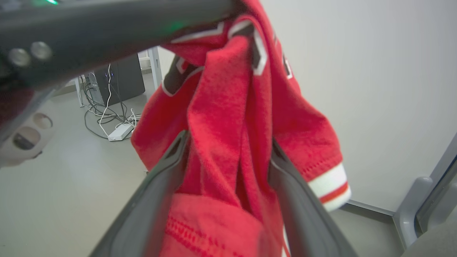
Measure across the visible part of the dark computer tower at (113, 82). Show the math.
Real span ~ 55.0 cm
Edges: (90, 91), (141, 73)
Apparent span = sqrt((141 - 90)**2 + (91 - 73)**2) = 54 px
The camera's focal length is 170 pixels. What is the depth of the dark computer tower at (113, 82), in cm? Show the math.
Distance = focal length * real span / apparent span = 170 * 55.0 / 54 = 173.1 cm
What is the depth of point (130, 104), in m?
1.717
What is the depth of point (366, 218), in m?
0.616
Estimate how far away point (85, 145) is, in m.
1.072
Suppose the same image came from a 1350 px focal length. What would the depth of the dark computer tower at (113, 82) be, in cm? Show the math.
Distance = focal length * real span / apparent span = 1350 * 55.0 / 54 = 1375.0 cm
